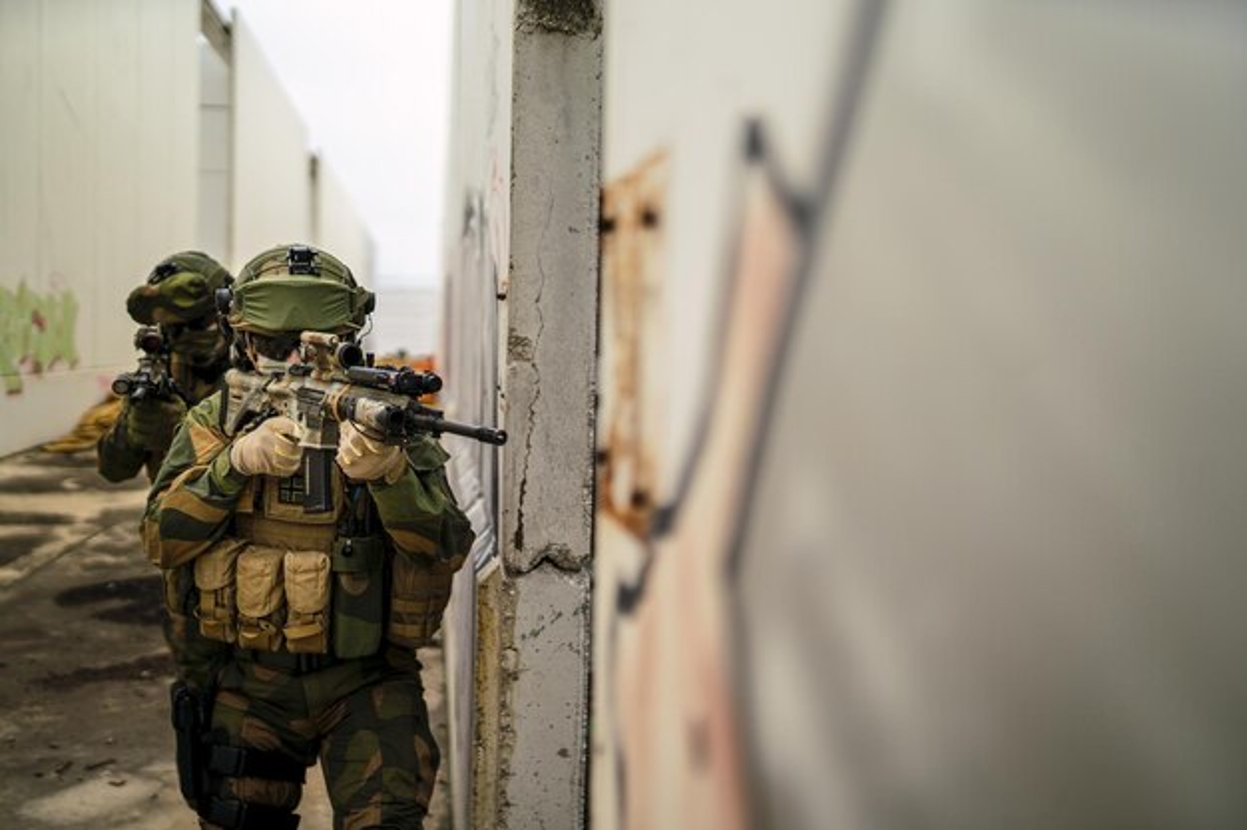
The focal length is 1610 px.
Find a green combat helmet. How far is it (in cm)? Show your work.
Position in the image: (295, 293)
Opposite edges: (218, 295), (373, 297)
Apparent size = sqrt((373 - 218)^2 + (297 - 295)^2) = 155 px
Real size ≈ 29.0 cm
Depth = focal length * real size / apparent size = 1610 * 29.0 / 155 = 301.2 cm
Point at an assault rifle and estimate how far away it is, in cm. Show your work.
Position in the image: (337, 403)
Opposite edges: (222, 397), (504, 432)
Apparent size = sqrt((504 - 222)^2 + (432 - 397)^2) = 284 px
Real size ≈ 50.9 cm
Depth = focal length * real size / apparent size = 1610 * 50.9 / 284 = 288.6 cm
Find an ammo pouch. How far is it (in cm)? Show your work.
Position in the image: (357, 596)
Opposite edges: (355, 655), (361, 536)
Apparent size = sqrt((361 - 355)^2 + (655 - 536)^2) = 119 px
Real size ≈ 22.0 cm
Depth = focal length * real size / apparent size = 1610 * 22.0 / 119 = 297.6 cm
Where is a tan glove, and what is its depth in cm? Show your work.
Position in the image: (267, 448)
Opposite edges: (230, 462), (297, 438)
Apparent size = sqrt((297 - 230)^2 + (462 - 438)^2) = 71 px
Real size ≈ 12.9 cm
Depth = focal length * real size / apparent size = 1610 * 12.9 / 71 = 292.5 cm
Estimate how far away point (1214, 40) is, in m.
1.466
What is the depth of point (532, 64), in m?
2.839
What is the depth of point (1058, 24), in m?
1.552
